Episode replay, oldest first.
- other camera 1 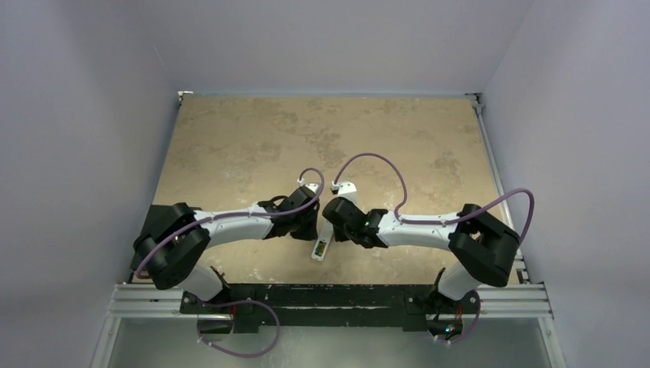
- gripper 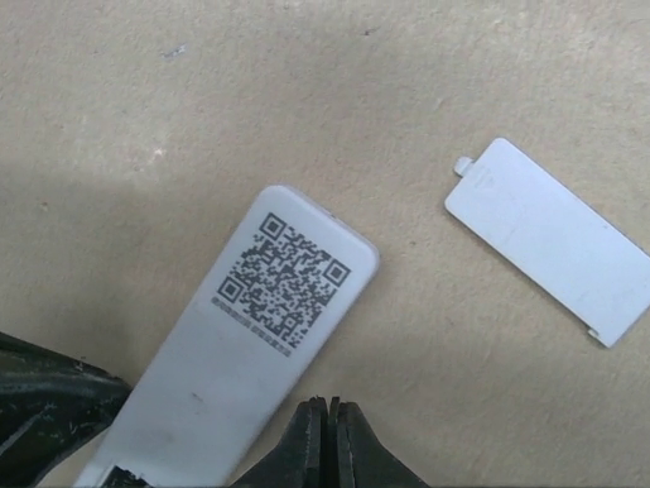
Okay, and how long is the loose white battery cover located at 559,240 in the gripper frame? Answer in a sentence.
The real-world length of the loose white battery cover located at 559,240 in the gripper frame comes to approximately 6.4 centimetres.

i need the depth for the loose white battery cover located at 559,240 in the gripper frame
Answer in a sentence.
The camera is separated from the loose white battery cover located at 559,240 in the gripper frame by 14.7 centimetres.

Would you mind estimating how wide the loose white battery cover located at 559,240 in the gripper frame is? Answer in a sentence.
The estimated width of the loose white battery cover located at 559,240 in the gripper frame is 2.4 centimetres.

